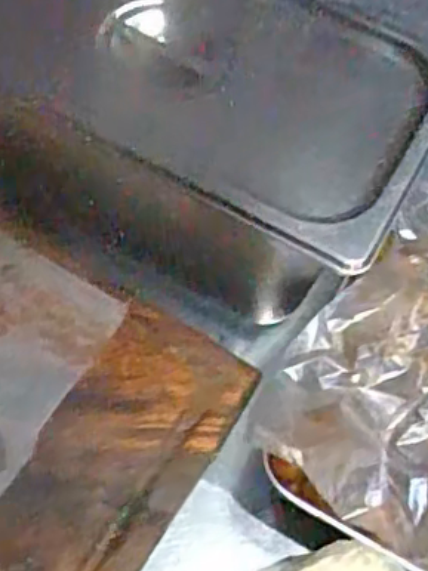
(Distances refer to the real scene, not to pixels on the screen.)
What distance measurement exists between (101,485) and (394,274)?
8.50 inches

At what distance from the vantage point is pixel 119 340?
1.610ft

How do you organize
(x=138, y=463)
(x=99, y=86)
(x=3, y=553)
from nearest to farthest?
(x=3, y=553)
(x=138, y=463)
(x=99, y=86)

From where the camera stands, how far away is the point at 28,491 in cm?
42.9

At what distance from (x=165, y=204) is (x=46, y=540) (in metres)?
0.205

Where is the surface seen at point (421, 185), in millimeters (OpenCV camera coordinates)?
(139, -67, 565)

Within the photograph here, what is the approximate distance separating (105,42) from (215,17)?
0.071 m

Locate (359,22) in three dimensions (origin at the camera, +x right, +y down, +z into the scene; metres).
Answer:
(0.088, -0.159, 0.511)

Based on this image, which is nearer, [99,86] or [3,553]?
[3,553]

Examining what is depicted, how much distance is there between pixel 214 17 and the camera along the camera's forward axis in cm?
51.0

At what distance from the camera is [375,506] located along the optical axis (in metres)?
0.460

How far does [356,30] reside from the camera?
1.676 feet

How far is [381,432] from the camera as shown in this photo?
1.548 ft

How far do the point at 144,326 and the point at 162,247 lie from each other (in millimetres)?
49

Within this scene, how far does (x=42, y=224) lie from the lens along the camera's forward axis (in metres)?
0.513

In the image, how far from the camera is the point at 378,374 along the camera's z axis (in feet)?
1.592

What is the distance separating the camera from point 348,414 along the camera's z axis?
1.526 ft

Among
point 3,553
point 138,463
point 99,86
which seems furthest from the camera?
point 99,86

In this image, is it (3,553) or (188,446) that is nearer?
(3,553)

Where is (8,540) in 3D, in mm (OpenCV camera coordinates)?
(-105, 130, 413)

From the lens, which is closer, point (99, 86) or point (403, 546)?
point (403, 546)

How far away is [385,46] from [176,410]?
0.822 ft

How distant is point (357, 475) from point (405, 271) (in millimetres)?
130
